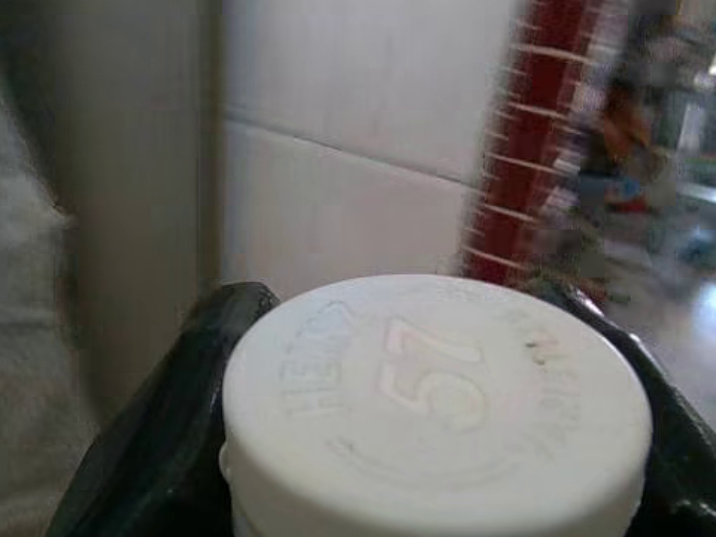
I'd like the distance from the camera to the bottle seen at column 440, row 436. approx. 6 cm
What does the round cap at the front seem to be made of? White plastic
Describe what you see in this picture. A round white cap with raised lettering and a number on top is close to the camera, with a dark gripper finger on either side. Behind it are pale panels with a seam and a dark red strip crossed by light lines. The right side shows a blurry, cluttered area, and there is greyish cloth-like material at the left edge.
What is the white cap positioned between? The two dark gripper fingers
